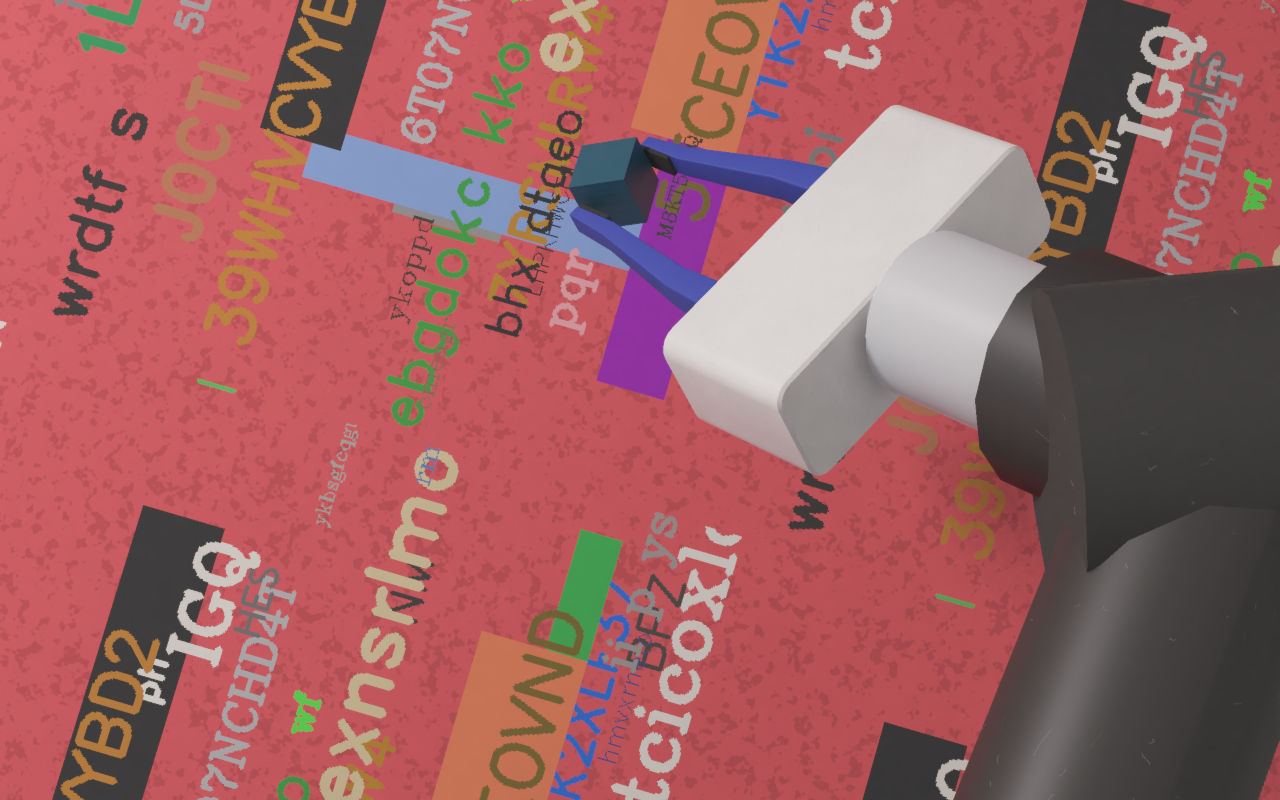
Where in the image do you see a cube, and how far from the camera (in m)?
[615,180], 0.998 m

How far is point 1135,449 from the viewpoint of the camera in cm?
76.7

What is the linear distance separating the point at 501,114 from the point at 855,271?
31.7 cm

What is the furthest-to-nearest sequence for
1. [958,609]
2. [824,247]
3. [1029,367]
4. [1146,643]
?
[958,609] > [824,247] > [1029,367] > [1146,643]

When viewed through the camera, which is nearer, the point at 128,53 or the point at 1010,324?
the point at 1010,324

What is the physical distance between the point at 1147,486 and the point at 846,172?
209 millimetres

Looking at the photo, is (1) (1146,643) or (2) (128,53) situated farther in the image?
(2) (128,53)

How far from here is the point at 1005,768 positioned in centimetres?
75.7

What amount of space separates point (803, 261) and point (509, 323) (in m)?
0.279

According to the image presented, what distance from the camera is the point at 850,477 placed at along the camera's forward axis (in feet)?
3.817

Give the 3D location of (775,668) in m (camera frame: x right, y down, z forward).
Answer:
(0.056, 0.112, 1.156)

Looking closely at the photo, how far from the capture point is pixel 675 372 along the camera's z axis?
36.26 inches

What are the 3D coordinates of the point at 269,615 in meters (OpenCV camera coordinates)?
(-0.154, 0.090, 1.158)

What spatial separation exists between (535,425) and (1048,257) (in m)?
0.228

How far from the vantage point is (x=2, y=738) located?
3.784ft

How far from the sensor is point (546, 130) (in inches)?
46.38

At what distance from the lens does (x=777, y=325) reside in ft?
2.943

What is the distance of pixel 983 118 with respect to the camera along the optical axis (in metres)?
1.178
